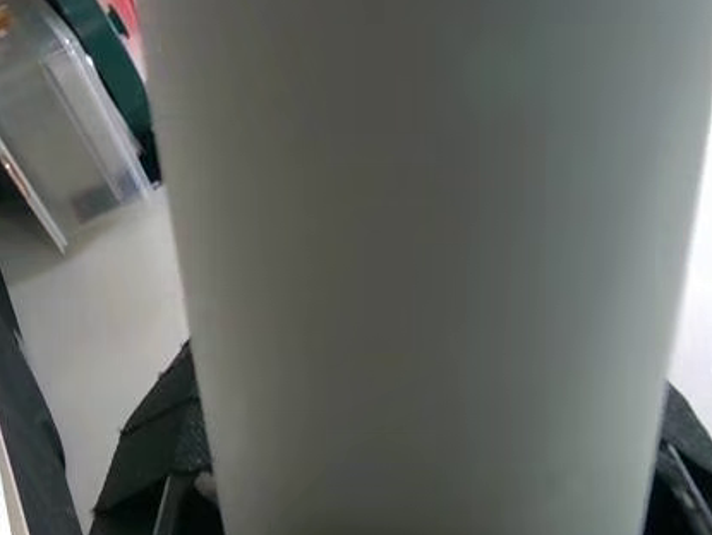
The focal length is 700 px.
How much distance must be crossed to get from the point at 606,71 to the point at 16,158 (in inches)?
36.42

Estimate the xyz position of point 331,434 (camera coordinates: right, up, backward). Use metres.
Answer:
(-0.002, -0.013, -0.055)

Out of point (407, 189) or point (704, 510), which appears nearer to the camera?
point (407, 189)

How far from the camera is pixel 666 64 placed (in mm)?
45

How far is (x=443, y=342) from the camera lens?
51 millimetres

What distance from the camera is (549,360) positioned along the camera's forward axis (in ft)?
0.172

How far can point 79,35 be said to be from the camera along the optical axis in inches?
33.43

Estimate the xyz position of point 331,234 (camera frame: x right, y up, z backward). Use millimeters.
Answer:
(-2, 2, -48)

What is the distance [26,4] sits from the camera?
0.853 meters

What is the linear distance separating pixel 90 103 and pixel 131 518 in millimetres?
868

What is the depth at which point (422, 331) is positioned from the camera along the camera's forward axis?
50 mm

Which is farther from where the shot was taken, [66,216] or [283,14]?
[66,216]

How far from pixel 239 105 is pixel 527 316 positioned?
0.025 m

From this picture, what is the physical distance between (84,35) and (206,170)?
912mm

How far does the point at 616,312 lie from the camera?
0.052 meters

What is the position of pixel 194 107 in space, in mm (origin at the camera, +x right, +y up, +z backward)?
(-11, 11, -48)

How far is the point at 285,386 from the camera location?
5.5 centimetres

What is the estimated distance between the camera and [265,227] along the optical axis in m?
0.050

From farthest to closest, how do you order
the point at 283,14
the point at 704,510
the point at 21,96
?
the point at 21,96
the point at 704,510
the point at 283,14

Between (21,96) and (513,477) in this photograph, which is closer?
(513,477)

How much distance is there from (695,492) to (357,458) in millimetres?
35

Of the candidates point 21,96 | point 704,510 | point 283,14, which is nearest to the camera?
point 283,14
